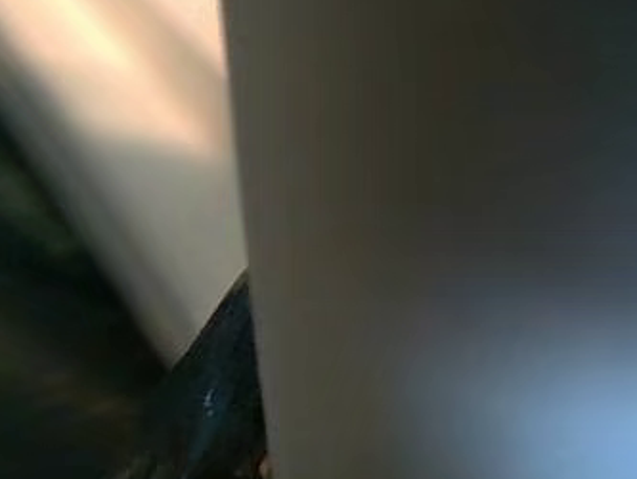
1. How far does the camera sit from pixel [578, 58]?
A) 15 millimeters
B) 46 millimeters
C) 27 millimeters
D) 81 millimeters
B
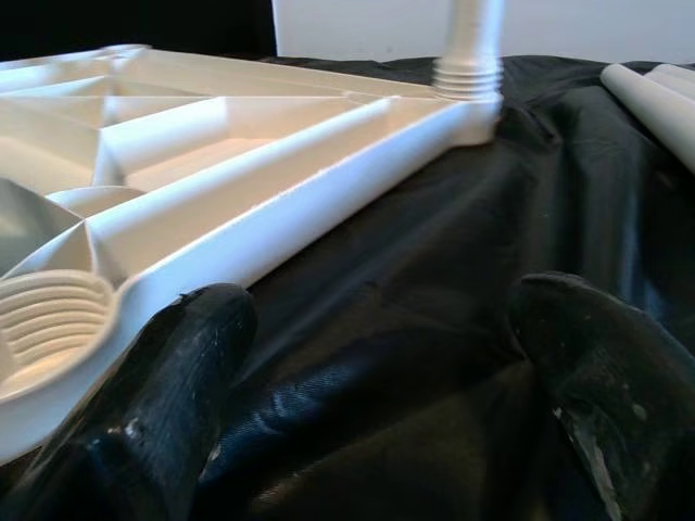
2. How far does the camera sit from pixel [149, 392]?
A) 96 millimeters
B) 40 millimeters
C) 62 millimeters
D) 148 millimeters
C
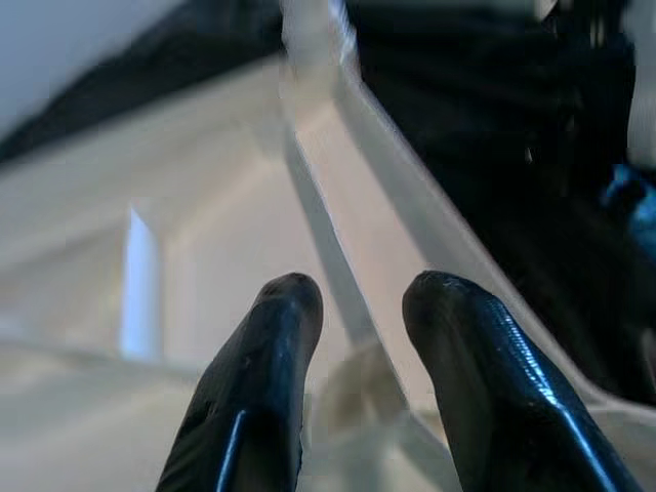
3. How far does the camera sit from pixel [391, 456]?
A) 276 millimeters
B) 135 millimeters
B
